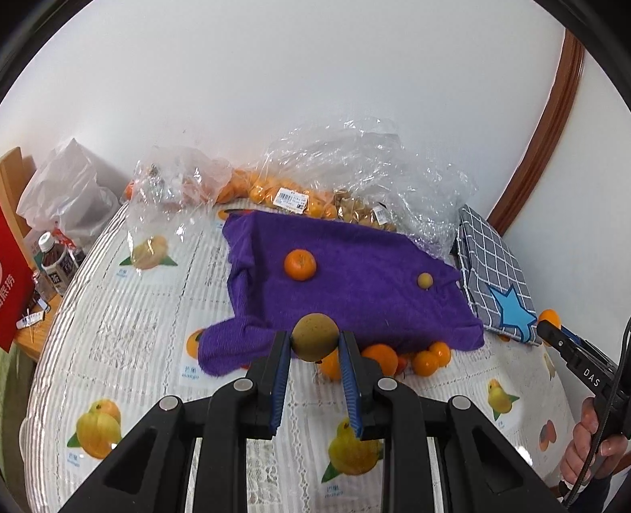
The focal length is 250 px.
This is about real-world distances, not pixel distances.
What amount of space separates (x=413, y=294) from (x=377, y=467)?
25.8 cm

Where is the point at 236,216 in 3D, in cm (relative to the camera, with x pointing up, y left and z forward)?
(6.5, 12.6, 38.2)

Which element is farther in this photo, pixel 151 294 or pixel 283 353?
pixel 151 294

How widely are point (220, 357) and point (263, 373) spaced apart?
15.1 cm

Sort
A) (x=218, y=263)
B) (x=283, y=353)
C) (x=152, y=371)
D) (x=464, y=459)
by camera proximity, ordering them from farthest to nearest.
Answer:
(x=218, y=263), (x=152, y=371), (x=283, y=353), (x=464, y=459)

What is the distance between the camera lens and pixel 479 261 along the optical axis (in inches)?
17.52

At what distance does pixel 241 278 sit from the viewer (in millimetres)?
257

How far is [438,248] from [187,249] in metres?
0.414

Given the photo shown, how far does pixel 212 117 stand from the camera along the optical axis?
0.406 metres

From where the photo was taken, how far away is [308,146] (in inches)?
17.80

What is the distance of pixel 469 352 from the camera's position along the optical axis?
0.305m

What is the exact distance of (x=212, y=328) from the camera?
21.0 cm

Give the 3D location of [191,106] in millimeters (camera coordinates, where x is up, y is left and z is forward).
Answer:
(305, 244, 381)

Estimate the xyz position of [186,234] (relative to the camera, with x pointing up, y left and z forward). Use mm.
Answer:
(36, 193, 336)

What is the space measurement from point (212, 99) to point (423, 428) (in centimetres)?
53.8

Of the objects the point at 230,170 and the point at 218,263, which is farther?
the point at 230,170

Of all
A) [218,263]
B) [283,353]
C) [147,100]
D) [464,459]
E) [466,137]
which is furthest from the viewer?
[466,137]

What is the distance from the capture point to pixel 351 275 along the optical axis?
35.9 centimetres

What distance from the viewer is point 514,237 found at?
1.928ft

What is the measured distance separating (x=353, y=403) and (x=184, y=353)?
0.668 feet

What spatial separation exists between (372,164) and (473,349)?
37.9cm

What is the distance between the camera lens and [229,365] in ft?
0.682

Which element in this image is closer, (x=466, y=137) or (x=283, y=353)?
(x=283, y=353)
